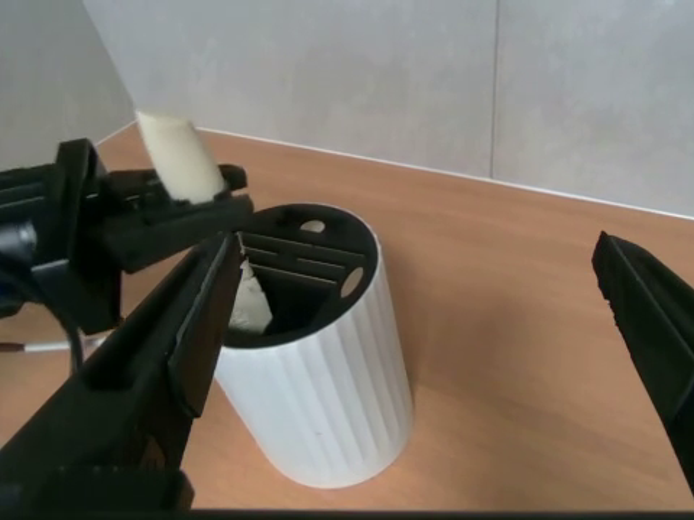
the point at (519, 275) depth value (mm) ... 577
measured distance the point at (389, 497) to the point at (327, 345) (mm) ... 201
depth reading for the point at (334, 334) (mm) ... 288
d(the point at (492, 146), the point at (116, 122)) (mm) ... 779
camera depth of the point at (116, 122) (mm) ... 1014
